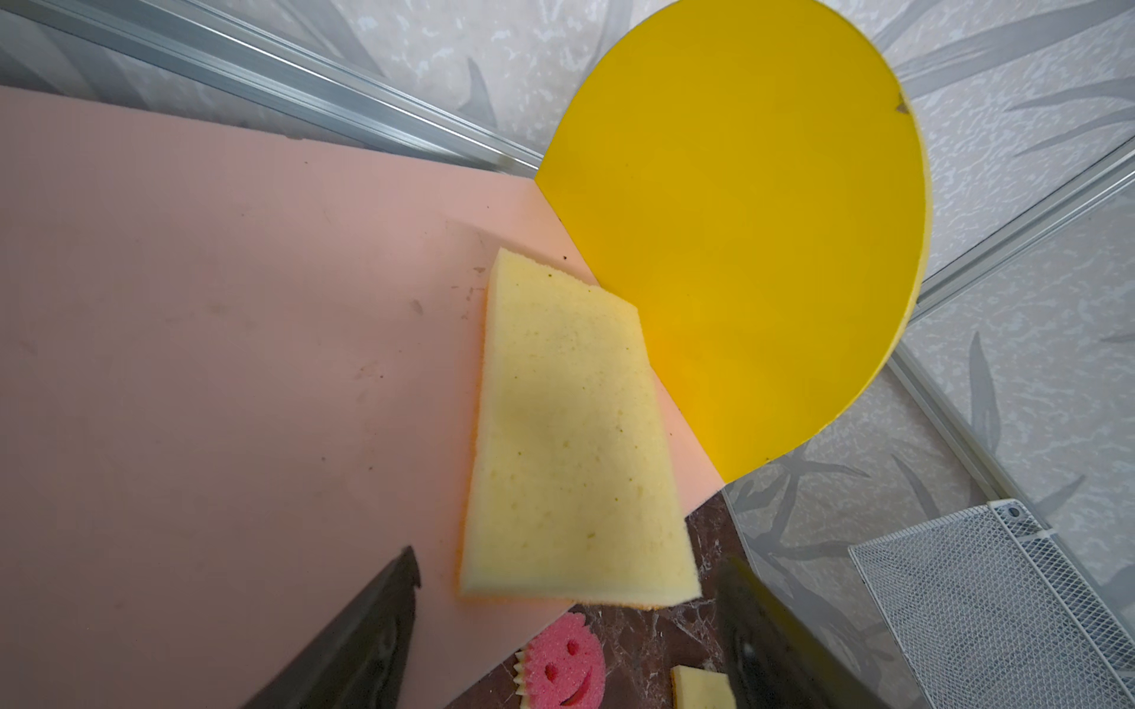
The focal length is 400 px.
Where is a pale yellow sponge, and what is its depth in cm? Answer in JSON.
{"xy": [573, 518], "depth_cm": 11.4}
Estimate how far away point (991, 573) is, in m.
0.503
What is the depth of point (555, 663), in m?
0.445
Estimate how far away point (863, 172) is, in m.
0.132
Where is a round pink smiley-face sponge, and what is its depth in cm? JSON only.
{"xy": [561, 668], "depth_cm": 44.5}
